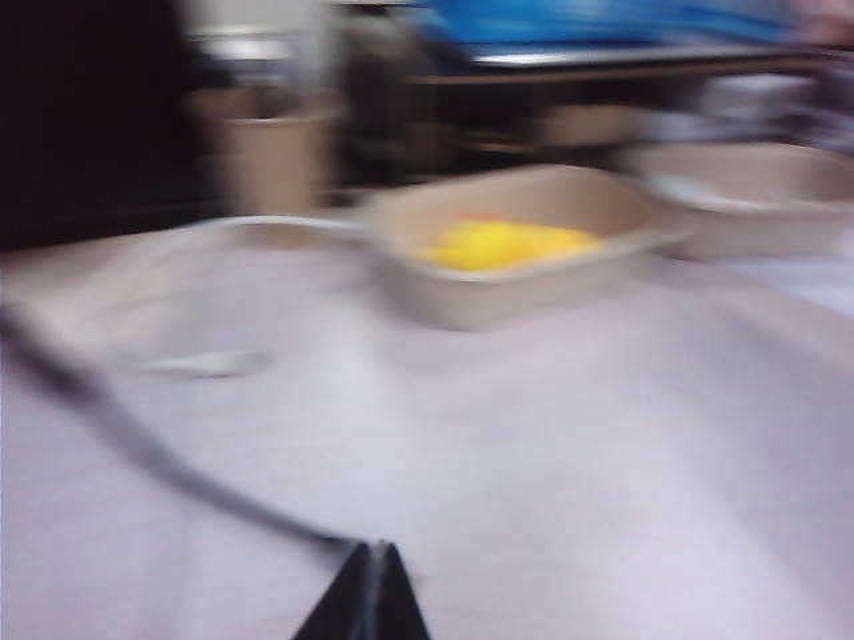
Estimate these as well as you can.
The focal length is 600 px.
gripper advance to level with the yellow doll mass: 28.0 cm.
the yellow doll mass left/right of gripper: Right.
